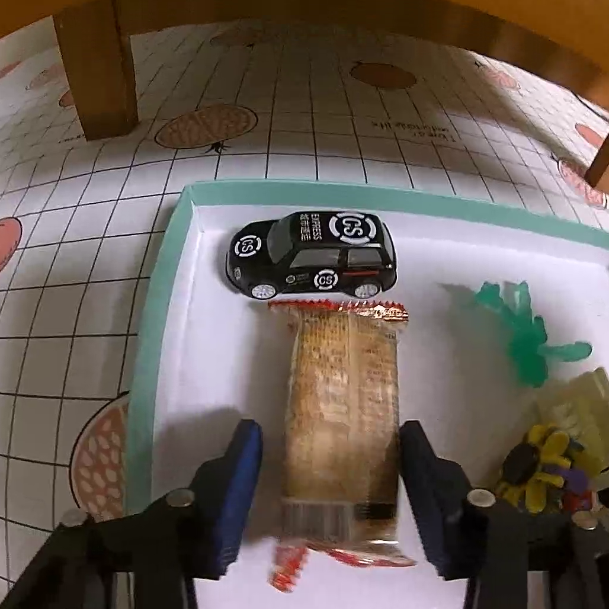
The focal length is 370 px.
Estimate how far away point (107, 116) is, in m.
0.190
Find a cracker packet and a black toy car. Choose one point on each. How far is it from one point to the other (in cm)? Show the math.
Cracker packet: pixel (343, 398), depth ≈ 11.6 cm
Black toy car: pixel (314, 253), depth ≈ 14.2 cm
Gap across the image ≈ 5.4 cm
Depth gap = 14.2 − 11.6 = 2.6 cm
Distance = √(gap across the image² + depth gap²) = √(5.4² + 2.6²) = 6.0 cm
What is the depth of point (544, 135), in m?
0.264
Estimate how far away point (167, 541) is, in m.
0.063
